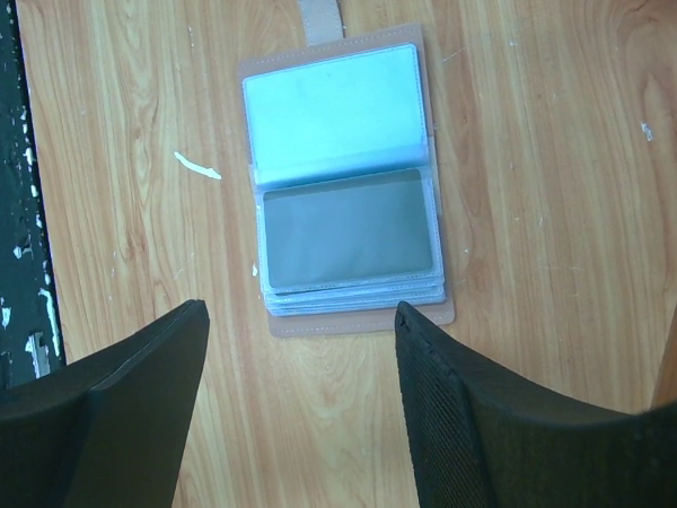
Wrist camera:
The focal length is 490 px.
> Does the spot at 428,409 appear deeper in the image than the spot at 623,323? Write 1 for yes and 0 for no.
0
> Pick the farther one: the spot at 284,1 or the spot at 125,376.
the spot at 284,1
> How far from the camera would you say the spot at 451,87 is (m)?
0.262 metres
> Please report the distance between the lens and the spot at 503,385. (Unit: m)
0.085 metres
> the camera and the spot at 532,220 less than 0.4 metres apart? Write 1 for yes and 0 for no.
1
